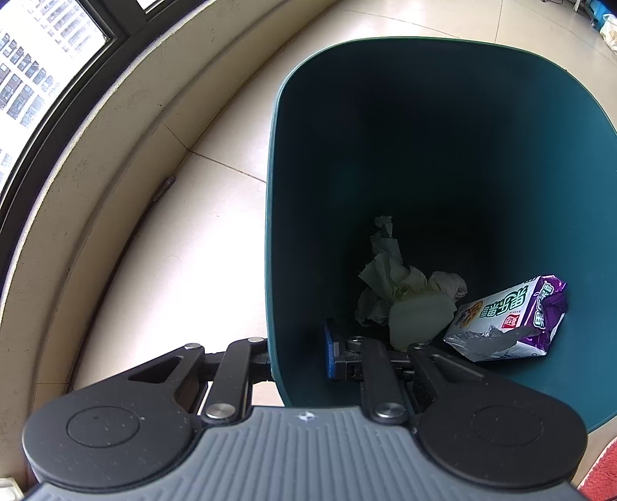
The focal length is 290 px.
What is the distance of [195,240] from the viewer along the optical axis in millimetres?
438

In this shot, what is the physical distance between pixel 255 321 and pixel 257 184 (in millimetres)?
218

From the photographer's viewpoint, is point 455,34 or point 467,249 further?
point 455,34

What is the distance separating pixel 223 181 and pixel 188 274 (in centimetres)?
16.8

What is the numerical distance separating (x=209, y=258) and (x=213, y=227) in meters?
0.05

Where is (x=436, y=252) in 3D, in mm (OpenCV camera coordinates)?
(173, -5, 371)

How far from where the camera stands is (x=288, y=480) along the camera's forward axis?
0.04 metres

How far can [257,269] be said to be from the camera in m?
0.41

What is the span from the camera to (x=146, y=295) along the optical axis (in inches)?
16.97

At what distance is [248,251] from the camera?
1.376 ft

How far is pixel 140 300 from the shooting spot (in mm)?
432

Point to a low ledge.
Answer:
(96, 127)

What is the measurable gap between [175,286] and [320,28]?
692 mm

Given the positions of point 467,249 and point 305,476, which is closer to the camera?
point 305,476

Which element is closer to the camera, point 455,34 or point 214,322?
point 214,322

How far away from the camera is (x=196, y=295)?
41.4cm

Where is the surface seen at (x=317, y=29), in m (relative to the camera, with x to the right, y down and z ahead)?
(0.015, -0.579, 0.566)

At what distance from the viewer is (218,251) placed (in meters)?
0.43

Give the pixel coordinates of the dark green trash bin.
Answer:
[521, 135]
